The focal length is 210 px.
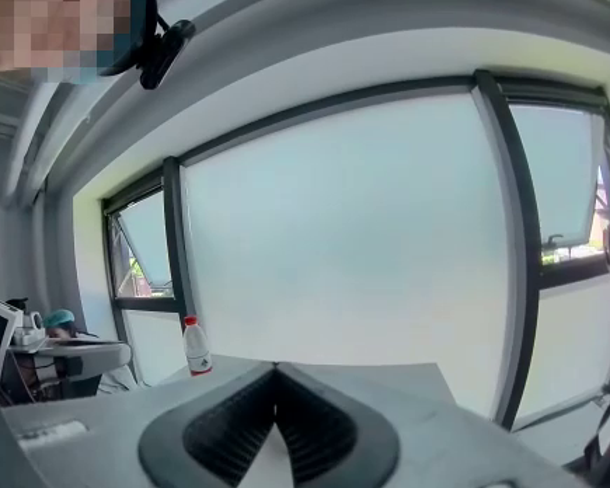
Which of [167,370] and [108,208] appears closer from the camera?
[167,370]

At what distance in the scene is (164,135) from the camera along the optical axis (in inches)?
33.39

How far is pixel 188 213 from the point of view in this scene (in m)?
1.15

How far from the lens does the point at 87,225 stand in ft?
3.83

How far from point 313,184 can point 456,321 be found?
0.89 meters

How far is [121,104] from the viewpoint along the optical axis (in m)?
0.76

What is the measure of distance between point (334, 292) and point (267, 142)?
2.666 ft

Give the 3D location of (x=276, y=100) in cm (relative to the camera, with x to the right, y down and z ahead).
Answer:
(-11.0, -63.5, 83.3)

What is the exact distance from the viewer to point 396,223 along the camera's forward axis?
34.55 inches

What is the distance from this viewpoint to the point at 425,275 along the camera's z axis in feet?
2.77

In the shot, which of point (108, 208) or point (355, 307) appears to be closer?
point (355, 307)

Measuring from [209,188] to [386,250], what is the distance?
975 mm

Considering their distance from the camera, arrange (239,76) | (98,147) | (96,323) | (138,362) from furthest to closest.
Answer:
1. (138,362)
2. (96,323)
3. (98,147)
4. (239,76)

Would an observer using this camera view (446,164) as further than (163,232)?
No

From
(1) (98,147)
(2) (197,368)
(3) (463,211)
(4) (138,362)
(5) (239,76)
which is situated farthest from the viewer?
(4) (138,362)

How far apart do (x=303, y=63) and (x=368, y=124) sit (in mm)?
398

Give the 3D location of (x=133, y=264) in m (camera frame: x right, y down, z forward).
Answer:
(-1.425, 0.160, 1.434)

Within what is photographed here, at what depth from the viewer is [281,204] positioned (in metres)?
1.00

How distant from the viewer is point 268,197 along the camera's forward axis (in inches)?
40.19

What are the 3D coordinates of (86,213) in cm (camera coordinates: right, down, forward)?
(-170.7, -26.5, 116.0)

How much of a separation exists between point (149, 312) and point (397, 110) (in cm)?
188.8

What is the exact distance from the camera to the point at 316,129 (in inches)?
37.82

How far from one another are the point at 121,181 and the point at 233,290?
3.729 ft
